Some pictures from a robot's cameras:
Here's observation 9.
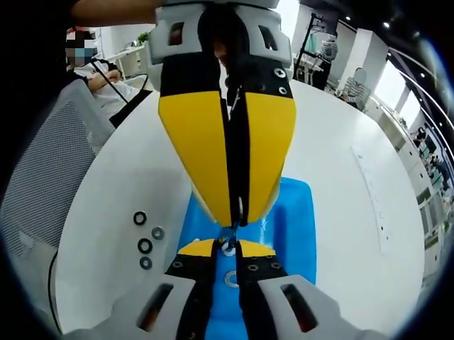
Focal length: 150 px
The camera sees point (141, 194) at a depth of 177 mm.
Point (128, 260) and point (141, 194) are 91 mm apart.
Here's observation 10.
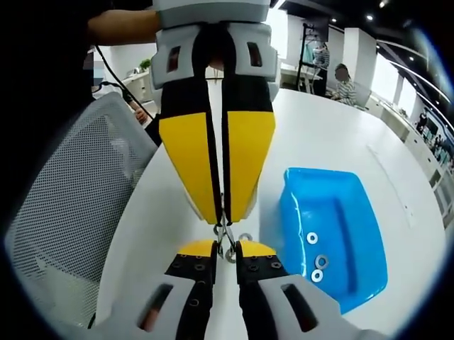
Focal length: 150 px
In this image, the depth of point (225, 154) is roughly 61 mm.
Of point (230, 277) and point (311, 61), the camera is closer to point (230, 277).
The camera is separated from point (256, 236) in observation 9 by 162 mm.
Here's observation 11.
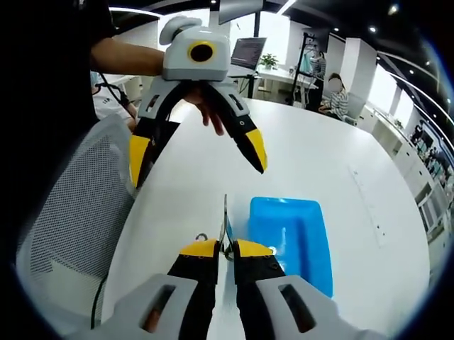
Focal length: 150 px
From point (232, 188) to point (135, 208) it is 199 mm.
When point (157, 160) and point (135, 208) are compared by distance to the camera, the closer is point (135, 208).
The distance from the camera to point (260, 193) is 296 mm.
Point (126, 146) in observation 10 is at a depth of 234 mm.
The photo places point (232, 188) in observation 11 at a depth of 300 mm.
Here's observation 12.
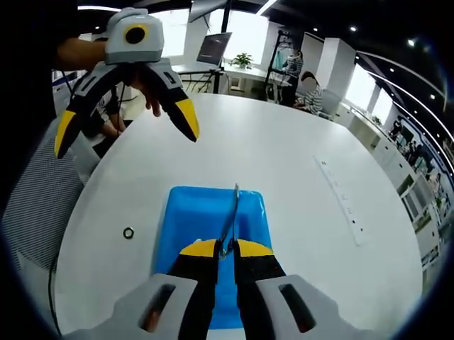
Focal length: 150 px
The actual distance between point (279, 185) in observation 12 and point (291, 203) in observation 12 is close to 48 mm.
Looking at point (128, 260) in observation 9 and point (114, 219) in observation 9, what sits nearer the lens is point (128, 260) in observation 9.
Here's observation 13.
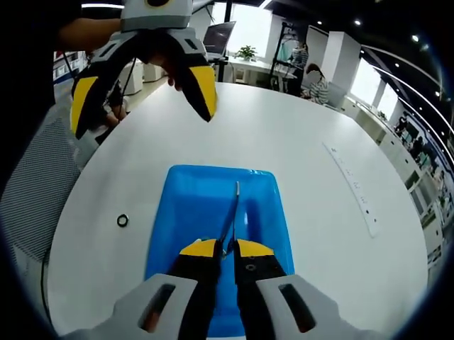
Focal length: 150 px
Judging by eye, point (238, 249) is 91 mm from the camera.
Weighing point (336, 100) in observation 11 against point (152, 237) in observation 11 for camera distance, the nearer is point (152, 237) in observation 11.
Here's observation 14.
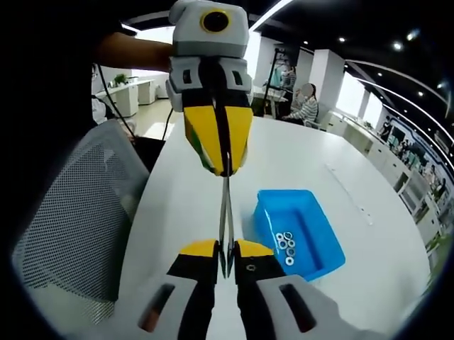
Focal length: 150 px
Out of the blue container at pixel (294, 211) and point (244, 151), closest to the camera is point (244, 151).
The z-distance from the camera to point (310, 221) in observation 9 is 128 mm.
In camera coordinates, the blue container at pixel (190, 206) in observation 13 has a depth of 188 mm.
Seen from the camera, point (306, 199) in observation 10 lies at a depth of 192 mm.
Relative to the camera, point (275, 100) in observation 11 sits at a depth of 2555 mm.
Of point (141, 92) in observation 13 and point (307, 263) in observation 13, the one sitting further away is point (141, 92) in observation 13.
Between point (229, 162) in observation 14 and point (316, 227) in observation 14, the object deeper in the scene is point (316, 227) in observation 14.
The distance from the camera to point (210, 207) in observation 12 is 215 mm.
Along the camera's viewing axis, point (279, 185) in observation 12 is 294 mm out.
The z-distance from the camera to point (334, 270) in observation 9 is 137 mm.
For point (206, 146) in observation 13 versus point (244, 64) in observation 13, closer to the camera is point (206, 146) in observation 13.
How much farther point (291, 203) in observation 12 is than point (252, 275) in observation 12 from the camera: 203 mm.
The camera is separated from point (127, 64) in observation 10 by 2312 mm.
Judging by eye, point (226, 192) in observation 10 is 62 mm from the camera.
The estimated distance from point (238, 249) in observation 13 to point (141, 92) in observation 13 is 3602 mm.
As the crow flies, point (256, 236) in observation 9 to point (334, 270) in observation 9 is 135 mm.
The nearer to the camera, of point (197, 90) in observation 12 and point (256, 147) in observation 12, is point (256, 147) in observation 12.
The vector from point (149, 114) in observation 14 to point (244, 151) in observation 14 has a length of 3424 mm.
